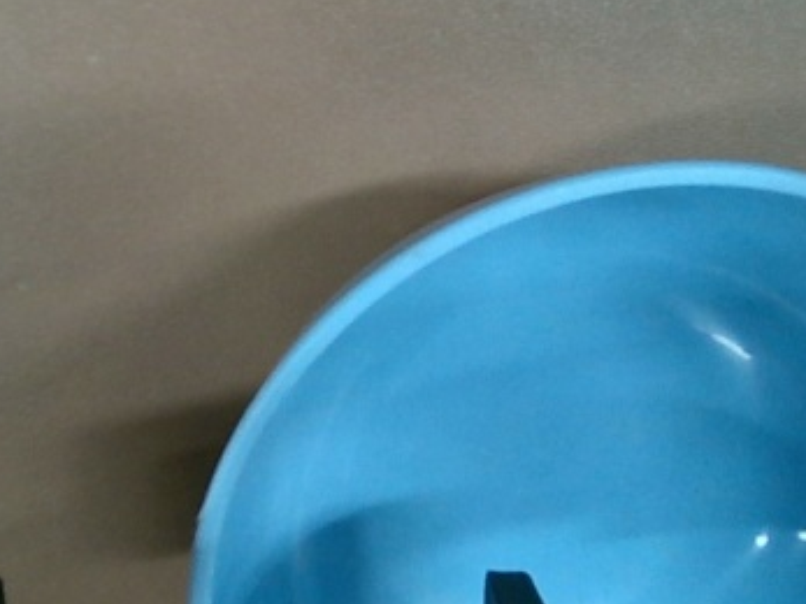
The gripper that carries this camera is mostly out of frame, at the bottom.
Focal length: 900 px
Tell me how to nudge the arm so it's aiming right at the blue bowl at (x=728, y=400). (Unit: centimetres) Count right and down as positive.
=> [8.9, -3.6]
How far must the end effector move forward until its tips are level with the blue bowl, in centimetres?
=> 0.6
